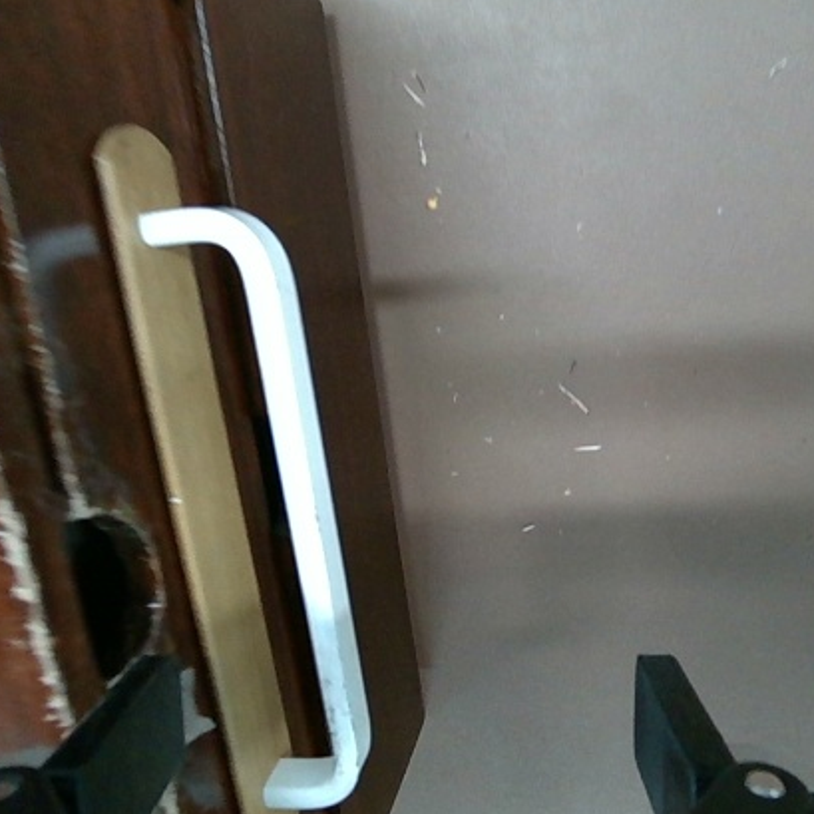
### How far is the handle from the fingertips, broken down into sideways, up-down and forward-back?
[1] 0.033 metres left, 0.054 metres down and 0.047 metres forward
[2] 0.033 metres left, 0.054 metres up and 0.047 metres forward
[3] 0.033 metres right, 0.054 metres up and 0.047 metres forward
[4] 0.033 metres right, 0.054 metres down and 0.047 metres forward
1

